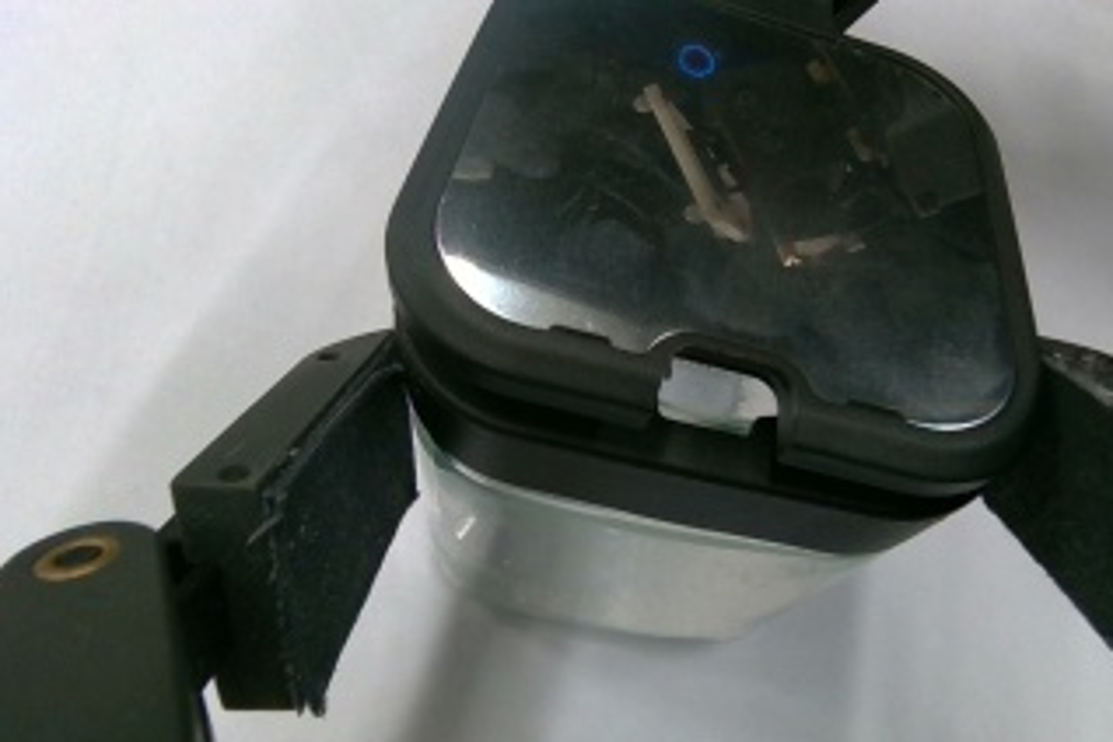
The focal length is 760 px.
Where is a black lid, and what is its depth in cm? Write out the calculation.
Pixel: (701, 190)
Endpoints: (423, 151), (1028, 298)
Apparent size = √((1028 − 423)² + (298 − 151)²) = 623 px
True size ≈ 6.9 cm
Depth = focal length × true size ÷ apparent size = 760 × 6.9 ÷ 623 = 8.4 cm
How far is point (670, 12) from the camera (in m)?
0.098
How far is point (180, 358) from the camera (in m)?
0.160
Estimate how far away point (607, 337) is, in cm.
7.3
